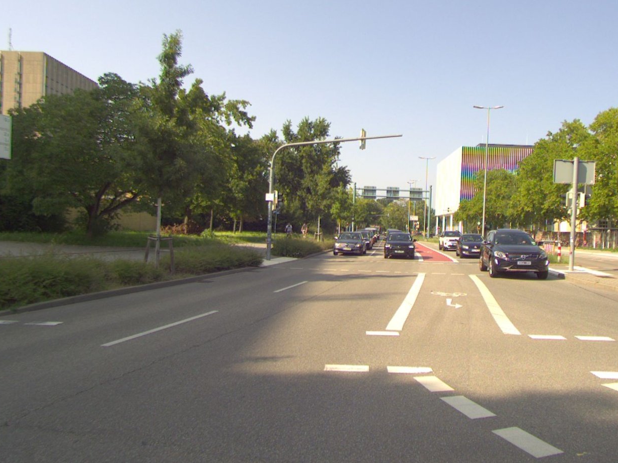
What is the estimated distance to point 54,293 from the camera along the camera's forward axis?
10066 millimetres

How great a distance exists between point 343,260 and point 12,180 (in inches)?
577

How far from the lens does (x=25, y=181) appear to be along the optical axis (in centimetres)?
2120

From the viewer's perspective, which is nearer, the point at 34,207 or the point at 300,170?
the point at 34,207

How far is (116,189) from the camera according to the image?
30185 mm

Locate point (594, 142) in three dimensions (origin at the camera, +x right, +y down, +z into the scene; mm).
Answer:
(35901, -10851, 60995)

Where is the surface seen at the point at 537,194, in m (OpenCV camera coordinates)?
(32.43, -4.98, 69.31)

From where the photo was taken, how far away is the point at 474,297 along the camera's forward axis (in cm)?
1138

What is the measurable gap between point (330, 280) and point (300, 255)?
1157 centimetres

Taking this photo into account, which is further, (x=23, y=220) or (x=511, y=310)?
(x=23, y=220)

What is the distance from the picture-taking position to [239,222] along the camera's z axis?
5852 centimetres

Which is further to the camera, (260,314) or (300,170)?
(300,170)

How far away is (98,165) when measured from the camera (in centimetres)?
2113

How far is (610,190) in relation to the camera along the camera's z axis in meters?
60.2

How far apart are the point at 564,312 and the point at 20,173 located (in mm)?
20963

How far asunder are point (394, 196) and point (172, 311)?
2472 inches

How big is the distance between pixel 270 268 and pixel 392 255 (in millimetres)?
12022

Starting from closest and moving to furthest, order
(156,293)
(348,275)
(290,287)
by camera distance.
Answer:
(156,293) → (290,287) → (348,275)

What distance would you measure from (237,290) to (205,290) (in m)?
0.75

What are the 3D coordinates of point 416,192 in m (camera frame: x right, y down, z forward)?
(15.20, -5.30, 69.63)

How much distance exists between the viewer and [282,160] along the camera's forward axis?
7897 cm

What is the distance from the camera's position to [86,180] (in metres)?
25.1

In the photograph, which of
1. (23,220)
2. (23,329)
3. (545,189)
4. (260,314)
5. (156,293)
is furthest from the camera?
(545,189)
